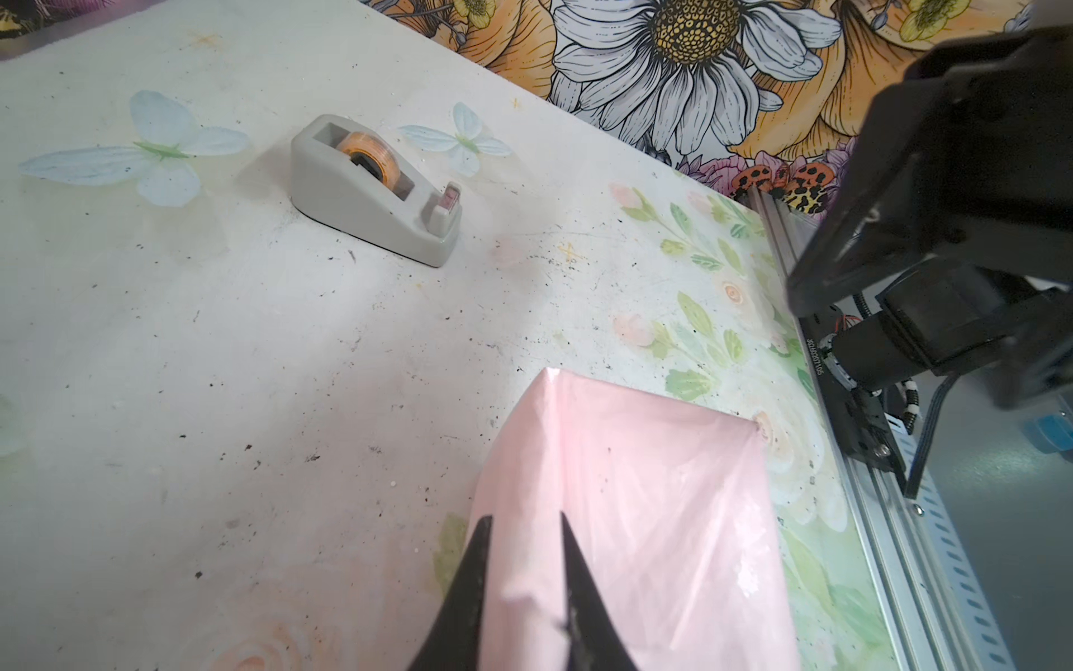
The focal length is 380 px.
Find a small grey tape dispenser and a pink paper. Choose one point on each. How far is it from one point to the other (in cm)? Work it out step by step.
Small grey tape dispenser: pixel (359, 189), depth ≈ 25.4 cm
Pink paper: pixel (650, 467), depth ≈ 11.0 cm
Offset across the image ≈ 19.2 cm
Depth offset = 25.4 − 11.0 = 14.4 cm
Total distance = √(offset across the image² + depth offset²) = √(19.2² + 14.4²) = 24.0 cm
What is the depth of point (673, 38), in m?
0.49
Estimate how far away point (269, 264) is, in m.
0.25
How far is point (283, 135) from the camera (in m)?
0.31
